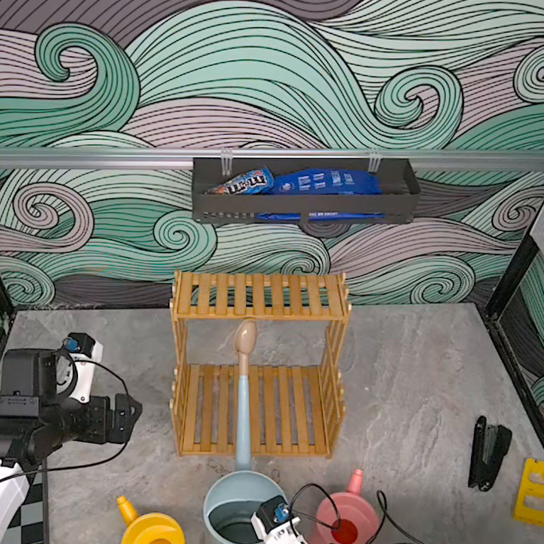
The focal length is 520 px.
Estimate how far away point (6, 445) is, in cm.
52.5
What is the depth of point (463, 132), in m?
0.95
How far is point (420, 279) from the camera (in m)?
1.22
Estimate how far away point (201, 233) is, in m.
1.13
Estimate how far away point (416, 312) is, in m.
1.24
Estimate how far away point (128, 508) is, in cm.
81.9
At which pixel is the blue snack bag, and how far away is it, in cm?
(302, 180), 94.1 cm
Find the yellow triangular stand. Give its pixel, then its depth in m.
(538, 500), 0.922 m
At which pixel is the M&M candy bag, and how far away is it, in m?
(259, 181), 0.934 m
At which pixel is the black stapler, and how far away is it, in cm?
(491, 442), 97.6 cm
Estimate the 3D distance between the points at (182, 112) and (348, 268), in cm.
50.8
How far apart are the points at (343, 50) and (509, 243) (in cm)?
58.1
